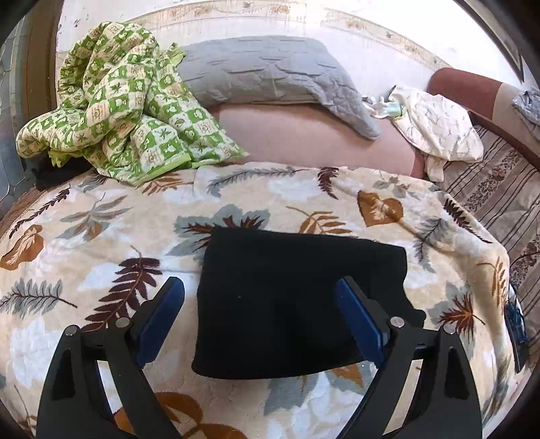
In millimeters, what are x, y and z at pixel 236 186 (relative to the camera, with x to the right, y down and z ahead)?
(-44, -65, 397)

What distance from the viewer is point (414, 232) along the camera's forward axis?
0.322 m

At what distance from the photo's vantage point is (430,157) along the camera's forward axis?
0.506 m

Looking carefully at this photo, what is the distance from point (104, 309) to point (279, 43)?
744 mm

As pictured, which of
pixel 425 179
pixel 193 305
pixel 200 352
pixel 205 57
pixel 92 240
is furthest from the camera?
pixel 425 179

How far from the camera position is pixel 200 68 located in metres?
0.411

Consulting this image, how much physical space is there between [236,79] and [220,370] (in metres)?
0.538

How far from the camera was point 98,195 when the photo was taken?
1.105 feet

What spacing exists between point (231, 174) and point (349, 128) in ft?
1.158

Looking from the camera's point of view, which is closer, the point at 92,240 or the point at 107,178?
the point at 92,240

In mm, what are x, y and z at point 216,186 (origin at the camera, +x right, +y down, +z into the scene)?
(-82, -64, 387)

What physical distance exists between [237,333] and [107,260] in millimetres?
201

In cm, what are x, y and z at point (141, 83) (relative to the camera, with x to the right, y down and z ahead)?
(-25.5, -29.7, 32.4)

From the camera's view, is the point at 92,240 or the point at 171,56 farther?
the point at 171,56

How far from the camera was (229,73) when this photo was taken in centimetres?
40.9

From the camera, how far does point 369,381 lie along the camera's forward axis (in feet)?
0.441

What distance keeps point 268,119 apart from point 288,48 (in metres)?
0.243

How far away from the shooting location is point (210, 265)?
0.579 ft

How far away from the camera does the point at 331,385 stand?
0.137 m

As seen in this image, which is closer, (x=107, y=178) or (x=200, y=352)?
(x=200, y=352)

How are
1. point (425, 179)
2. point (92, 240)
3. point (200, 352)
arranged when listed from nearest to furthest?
point (200, 352), point (92, 240), point (425, 179)

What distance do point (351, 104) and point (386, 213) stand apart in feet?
0.949

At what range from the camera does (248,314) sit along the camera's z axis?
0.142 metres
